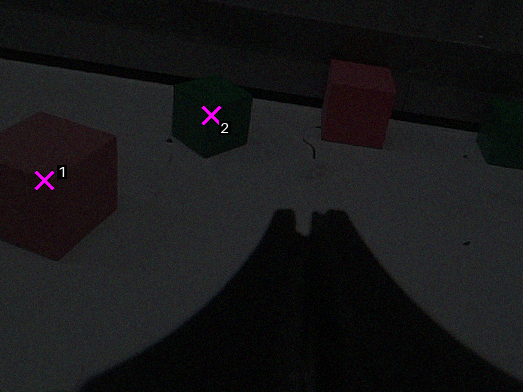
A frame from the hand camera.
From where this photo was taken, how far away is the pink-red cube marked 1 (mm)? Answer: 311 millimetres.
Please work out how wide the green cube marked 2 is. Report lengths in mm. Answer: 64 millimetres.
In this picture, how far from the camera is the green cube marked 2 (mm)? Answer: 445 millimetres.
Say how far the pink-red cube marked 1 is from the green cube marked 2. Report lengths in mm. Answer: 155 millimetres.
